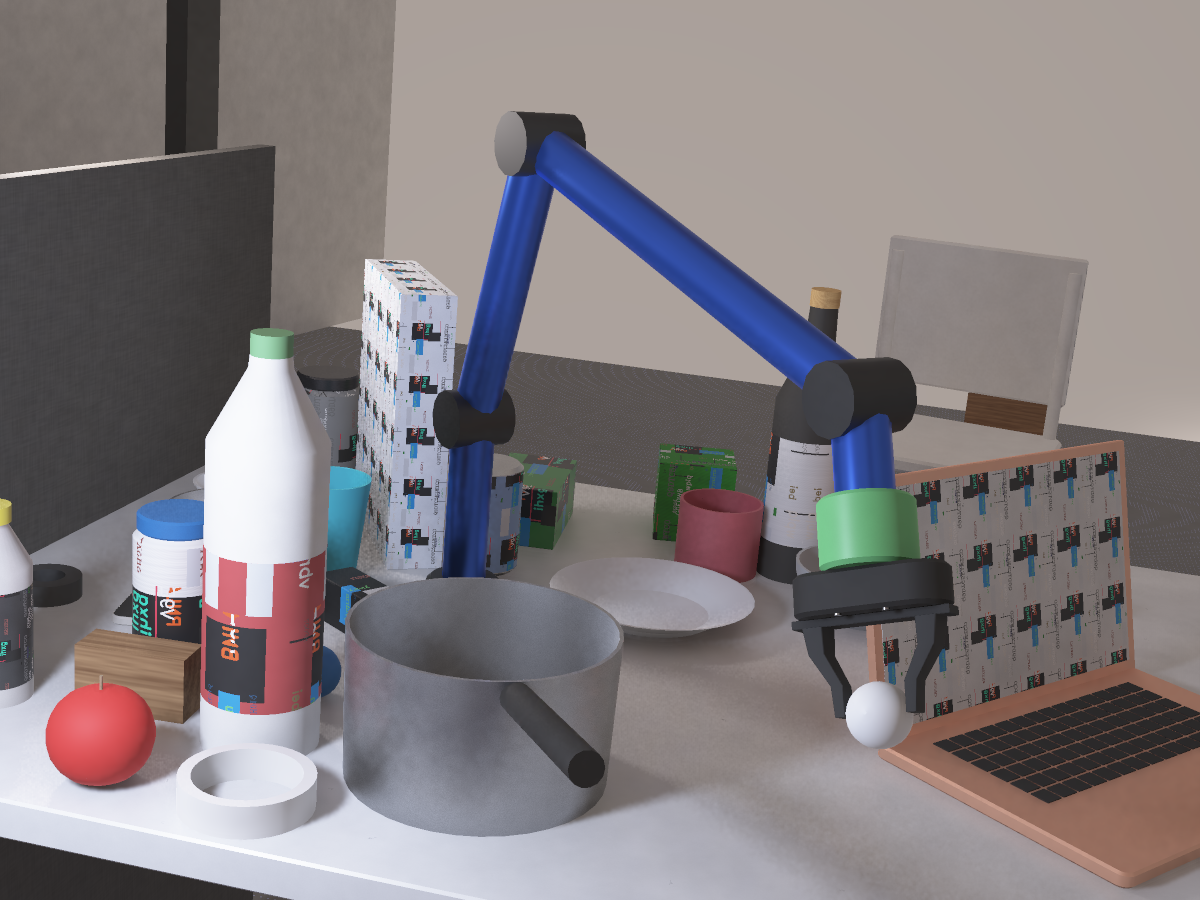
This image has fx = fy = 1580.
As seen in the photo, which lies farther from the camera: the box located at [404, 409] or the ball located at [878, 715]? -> the box
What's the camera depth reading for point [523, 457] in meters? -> 1.8 meters
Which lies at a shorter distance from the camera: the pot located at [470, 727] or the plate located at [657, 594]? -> the pot
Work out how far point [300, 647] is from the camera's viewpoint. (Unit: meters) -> 1.1 meters
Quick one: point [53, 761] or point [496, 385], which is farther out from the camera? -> point [496, 385]
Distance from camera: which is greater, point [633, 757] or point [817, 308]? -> point [817, 308]
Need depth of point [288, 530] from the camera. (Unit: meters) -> 1.1 meters
